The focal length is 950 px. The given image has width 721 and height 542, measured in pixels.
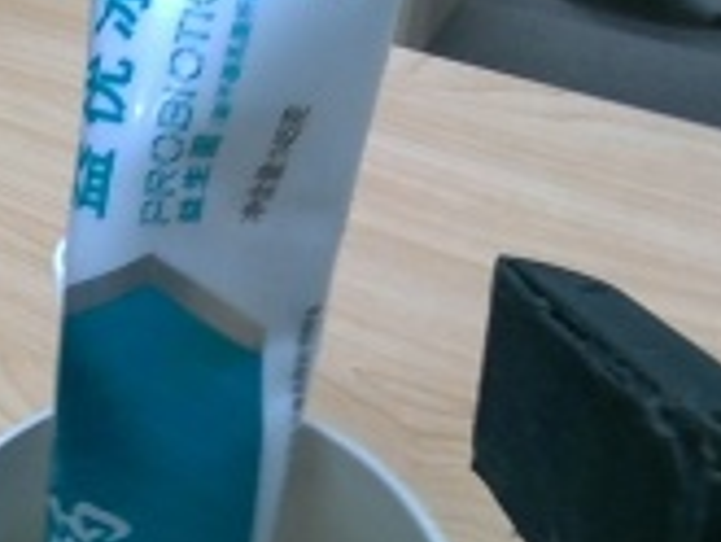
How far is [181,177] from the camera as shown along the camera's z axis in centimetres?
10.9

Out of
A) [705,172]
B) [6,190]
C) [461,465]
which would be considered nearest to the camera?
[461,465]

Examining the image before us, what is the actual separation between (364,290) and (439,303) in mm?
23

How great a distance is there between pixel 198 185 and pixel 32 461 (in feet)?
0.19

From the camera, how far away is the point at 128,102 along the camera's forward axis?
106 mm

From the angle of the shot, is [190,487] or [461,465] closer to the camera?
[190,487]

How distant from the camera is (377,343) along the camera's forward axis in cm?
29.7

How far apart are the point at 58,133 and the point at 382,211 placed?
0.424 feet

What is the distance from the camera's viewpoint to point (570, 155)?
1.268ft

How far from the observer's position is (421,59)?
1.409 feet

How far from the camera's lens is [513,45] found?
5.620ft

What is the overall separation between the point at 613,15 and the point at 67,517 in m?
1.83

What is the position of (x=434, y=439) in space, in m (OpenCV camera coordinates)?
(0.019, 0.046, 0.272)

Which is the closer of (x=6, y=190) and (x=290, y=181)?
(x=290, y=181)

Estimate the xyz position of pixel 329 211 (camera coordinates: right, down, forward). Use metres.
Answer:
(-0.004, -0.007, 0.114)

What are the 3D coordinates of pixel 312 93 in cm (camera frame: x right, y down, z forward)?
(-0.6, -2.1, 11.3)

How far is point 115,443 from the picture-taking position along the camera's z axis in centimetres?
11.7

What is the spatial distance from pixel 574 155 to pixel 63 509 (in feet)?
0.99

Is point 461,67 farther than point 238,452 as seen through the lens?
Yes

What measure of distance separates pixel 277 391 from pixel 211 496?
0.02 m

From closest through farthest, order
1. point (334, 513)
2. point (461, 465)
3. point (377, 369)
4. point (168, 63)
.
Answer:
point (168, 63), point (334, 513), point (461, 465), point (377, 369)

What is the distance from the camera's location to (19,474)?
5.39 inches

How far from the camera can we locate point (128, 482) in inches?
4.66
